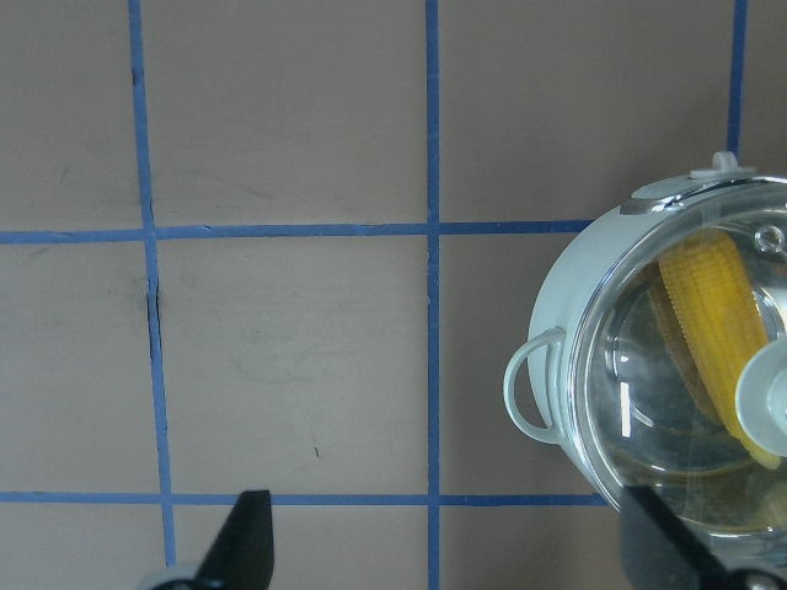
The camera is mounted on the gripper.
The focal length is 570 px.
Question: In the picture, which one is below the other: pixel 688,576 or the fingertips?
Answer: pixel 688,576

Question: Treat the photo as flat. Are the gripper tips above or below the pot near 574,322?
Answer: below

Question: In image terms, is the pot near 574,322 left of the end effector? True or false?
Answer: false

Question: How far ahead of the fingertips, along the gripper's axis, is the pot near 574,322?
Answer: about 18.9 centimeters

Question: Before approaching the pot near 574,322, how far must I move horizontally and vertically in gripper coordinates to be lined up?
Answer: 9.6 centimeters right, 2.2 centimeters up

